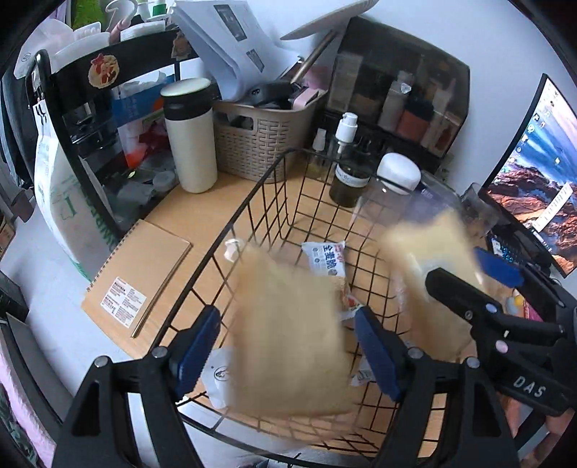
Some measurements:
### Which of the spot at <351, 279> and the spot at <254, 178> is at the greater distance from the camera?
the spot at <254, 178>

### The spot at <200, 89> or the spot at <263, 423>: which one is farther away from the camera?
the spot at <200, 89>

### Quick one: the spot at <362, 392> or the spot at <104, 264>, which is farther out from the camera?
the spot at <104, 264>

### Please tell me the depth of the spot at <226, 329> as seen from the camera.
around 0.225 m

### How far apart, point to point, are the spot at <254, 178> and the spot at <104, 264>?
around 0.278 m

